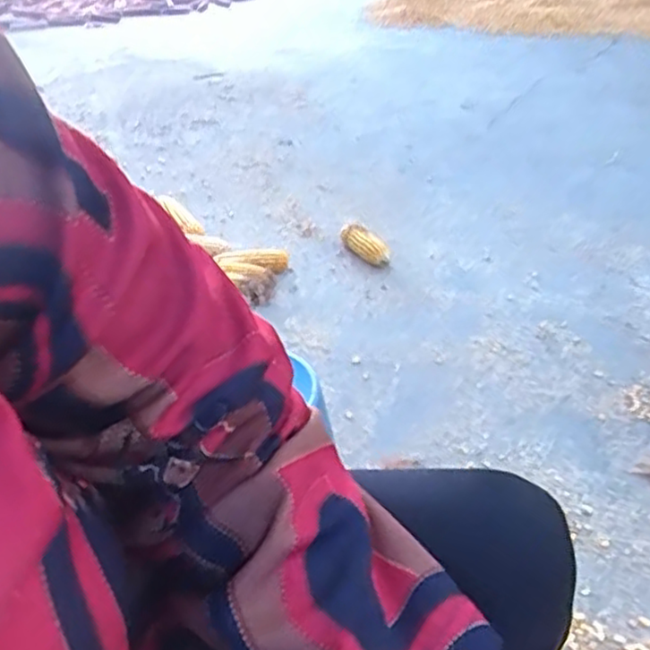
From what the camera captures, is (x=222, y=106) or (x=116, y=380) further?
(x=222, y=106)

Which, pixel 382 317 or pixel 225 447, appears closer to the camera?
pixel 225 447

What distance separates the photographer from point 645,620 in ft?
2.55

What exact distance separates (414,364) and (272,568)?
2.990 ft

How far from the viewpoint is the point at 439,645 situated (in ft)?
0.87

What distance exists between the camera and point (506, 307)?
51.84 inches

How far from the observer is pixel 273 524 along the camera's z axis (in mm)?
261

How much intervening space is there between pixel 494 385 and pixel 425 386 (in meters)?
0.11

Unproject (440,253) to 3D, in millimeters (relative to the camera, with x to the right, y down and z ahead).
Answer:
(242, -150, 1454)

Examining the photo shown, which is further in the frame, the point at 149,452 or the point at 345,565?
the point at 345,565

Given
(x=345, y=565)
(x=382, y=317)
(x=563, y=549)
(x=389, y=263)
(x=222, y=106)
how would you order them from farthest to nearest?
(x=222, y=106) > (x=389, y=263) > (x=382, y=317) > (x=563, y=549) > (x=345, y=565)

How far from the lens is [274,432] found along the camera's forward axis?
0.912ft

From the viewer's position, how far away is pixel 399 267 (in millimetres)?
1464

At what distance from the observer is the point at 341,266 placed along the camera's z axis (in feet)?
4.73

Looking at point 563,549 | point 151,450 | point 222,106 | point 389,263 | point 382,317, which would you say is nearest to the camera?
point 151,450

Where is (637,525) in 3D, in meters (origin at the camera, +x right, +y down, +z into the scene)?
(0.401, 0.258, 0.885)

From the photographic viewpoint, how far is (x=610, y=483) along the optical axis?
93.9cm

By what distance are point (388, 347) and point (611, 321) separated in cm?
42.2

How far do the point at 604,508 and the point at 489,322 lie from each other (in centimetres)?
42.0

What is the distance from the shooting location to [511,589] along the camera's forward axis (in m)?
0.35

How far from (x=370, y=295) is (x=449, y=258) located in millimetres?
253

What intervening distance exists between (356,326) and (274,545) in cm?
105.6

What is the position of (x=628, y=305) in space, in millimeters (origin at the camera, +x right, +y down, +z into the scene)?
(585, -37, 1333)
